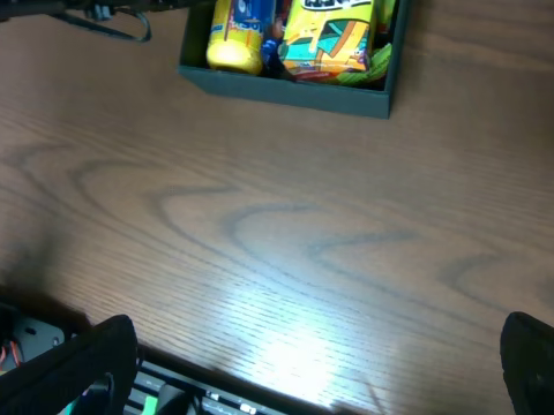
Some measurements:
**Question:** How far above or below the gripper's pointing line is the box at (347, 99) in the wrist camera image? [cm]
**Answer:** 1.7 centimeters up

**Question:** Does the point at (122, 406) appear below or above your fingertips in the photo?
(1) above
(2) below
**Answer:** 2

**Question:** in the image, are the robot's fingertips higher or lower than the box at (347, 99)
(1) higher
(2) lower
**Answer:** 2

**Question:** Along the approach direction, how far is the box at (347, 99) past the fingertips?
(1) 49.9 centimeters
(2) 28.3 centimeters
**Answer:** 2

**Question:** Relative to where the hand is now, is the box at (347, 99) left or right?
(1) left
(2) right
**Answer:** 2

